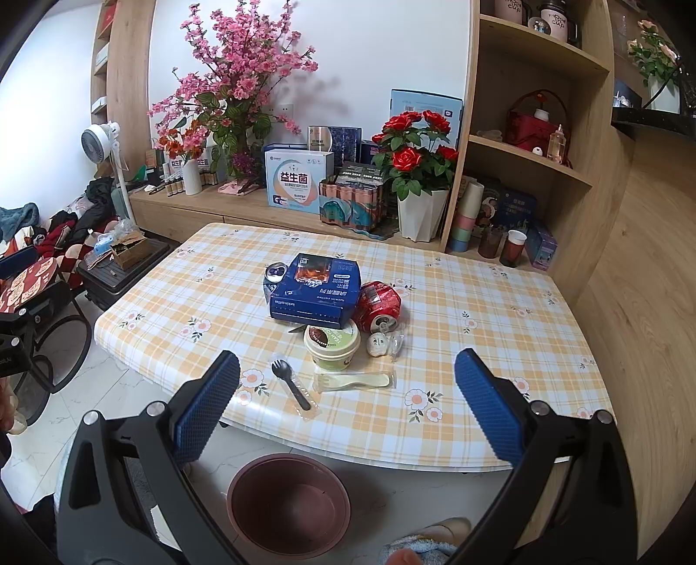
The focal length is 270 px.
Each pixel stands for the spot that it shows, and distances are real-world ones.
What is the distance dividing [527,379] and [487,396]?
461mm

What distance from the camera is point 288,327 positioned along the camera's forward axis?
49.9 centimetres

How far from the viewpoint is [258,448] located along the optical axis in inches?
27.55

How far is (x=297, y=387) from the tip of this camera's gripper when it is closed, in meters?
0.311

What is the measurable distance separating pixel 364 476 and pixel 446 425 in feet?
1.631

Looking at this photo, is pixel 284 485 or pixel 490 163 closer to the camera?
pixel 284 485

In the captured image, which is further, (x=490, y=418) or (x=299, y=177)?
(x=299, y=177)

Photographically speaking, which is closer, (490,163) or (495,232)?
(495,232)

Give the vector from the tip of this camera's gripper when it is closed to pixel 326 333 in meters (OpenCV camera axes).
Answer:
(-0.036, 0.048, 0.280)

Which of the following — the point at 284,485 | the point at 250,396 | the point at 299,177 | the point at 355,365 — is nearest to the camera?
the point at 250,396

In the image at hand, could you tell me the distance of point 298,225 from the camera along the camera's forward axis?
933 millimetres

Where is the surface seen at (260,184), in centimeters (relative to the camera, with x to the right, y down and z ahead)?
(-44.8, -48.0, 125.2)

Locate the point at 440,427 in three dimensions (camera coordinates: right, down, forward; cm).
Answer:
(13.9, 22.6, 34.4)

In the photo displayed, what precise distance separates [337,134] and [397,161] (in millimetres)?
382

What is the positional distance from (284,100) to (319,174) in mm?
549

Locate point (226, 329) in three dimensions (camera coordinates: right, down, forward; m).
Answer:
(-0.240, 0.100, 0.481)

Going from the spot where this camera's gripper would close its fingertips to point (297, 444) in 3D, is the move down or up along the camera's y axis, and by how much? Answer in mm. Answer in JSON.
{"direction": "down", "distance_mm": 211}

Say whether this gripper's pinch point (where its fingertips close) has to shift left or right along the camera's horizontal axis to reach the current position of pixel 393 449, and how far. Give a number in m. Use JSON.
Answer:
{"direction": "right", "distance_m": 0.063}

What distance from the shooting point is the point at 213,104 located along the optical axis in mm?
932

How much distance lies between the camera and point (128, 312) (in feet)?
1.573

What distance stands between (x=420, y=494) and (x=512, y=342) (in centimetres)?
54.8

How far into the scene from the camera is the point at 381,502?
581mm

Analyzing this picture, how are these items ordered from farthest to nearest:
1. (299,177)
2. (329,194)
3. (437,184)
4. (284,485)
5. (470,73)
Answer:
1. (299,177)
2. (329,194)
3. (437,184)
4. (284,485)
5. (470,73)

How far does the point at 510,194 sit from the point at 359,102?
0.721 m

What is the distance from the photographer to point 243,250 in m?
0.720

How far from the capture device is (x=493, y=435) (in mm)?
74

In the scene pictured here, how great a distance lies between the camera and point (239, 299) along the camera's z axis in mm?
553
